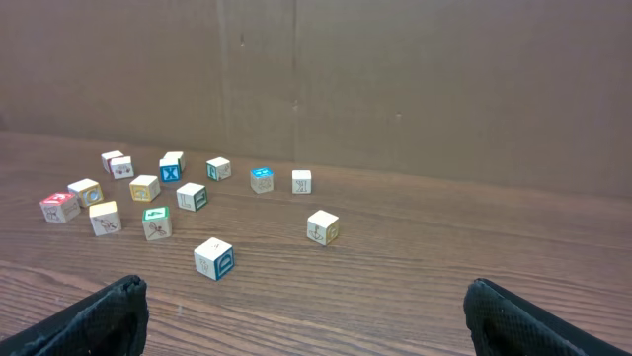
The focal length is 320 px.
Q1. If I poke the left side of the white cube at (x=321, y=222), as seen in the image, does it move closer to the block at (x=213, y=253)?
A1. No

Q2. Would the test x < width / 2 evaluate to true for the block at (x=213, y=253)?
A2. Yes

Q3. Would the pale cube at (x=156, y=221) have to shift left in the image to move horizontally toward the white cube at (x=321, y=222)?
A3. No

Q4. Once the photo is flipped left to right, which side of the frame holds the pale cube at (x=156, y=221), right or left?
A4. Right

